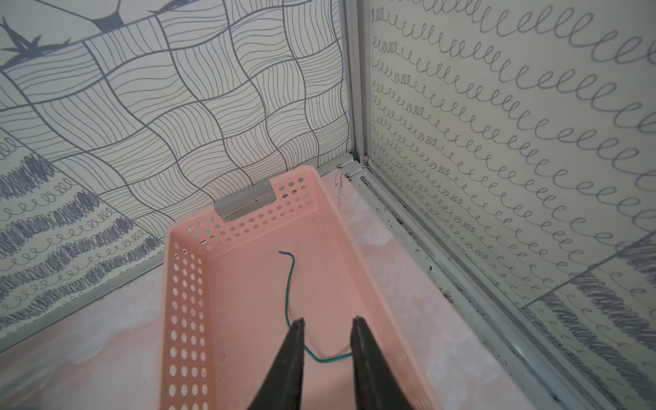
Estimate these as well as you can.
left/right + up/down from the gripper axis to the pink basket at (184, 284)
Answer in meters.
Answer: The in-plane displacement from the gripper axis to the pink basket at (184, 284) amounts to 0.172 meters to the left and 0.121 meters down.
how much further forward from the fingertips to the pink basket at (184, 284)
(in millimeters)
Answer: For the fingertips to be even with the pink basket at (184, 284), the arm must advance 142 millimeters.
